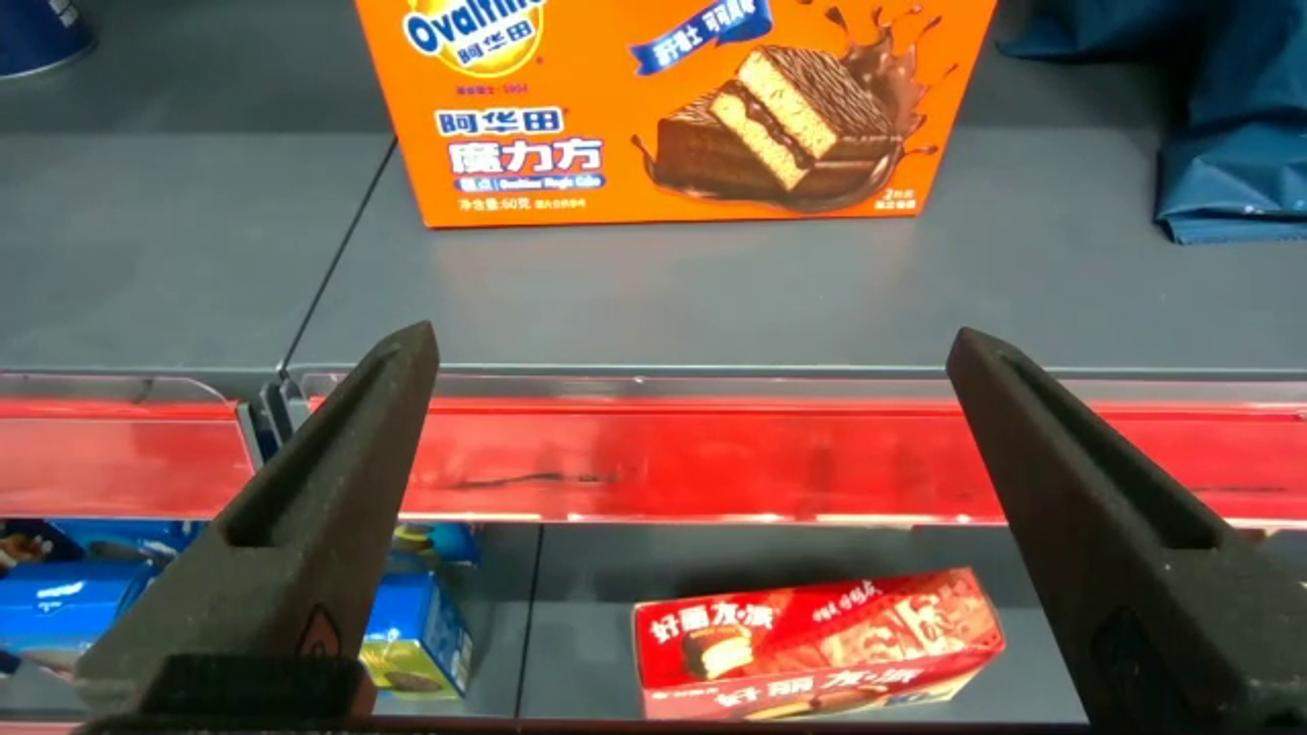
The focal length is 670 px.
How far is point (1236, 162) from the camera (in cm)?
24.0
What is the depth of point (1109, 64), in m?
0.328
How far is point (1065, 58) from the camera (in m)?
0.327
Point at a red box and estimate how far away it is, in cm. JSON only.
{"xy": [817, 644], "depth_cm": 46.1}
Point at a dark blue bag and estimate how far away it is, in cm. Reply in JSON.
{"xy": [1226, 103], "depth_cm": 25.2}
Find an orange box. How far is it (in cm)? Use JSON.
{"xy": [674, 103], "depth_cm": 22.1}
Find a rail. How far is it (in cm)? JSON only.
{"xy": [674, 427], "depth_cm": 20.1}
